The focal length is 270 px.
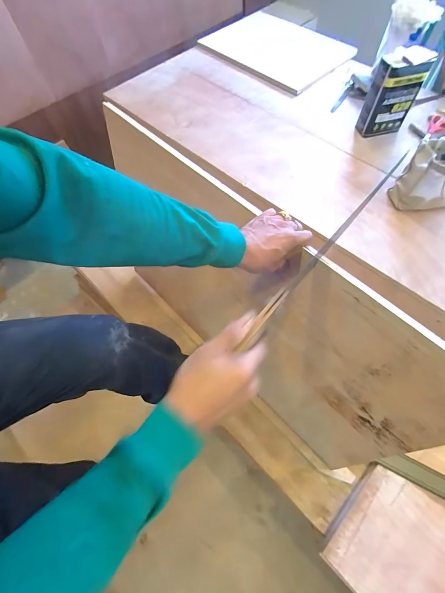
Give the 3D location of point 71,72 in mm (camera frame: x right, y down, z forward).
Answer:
(-795, -1192, 1515)

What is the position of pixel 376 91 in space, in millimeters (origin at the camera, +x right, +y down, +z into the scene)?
(563, -745, 974)

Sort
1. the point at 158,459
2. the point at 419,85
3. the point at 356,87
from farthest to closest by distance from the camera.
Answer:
the point at 356,87 > the point at 419,85 > the point at 158,459

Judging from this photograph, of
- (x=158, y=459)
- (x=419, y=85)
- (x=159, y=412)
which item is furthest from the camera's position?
(x=419, y=85)

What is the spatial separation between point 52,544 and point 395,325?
483mm

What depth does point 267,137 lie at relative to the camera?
110.2 centimetres

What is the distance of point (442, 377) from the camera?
1.299ft

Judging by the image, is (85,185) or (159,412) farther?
(159,412)

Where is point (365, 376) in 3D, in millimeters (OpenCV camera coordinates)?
(278, 155, 514)

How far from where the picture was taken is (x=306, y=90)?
1.211 metres

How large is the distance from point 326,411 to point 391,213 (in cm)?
70.1

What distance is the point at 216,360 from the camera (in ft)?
1.030

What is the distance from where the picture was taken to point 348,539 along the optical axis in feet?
2.363

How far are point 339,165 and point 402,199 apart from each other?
0.894 feet

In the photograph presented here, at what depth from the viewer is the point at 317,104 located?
1.191m

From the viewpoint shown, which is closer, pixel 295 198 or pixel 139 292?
pixel 295 198

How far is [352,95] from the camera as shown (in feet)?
4.028

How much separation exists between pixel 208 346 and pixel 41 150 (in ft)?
0.807

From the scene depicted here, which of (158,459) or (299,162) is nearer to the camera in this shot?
(158,459)

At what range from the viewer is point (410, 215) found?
2.964ft

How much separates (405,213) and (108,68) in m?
1.686

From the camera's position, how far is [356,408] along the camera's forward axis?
1.898ft

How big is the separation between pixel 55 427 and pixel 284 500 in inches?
41.02
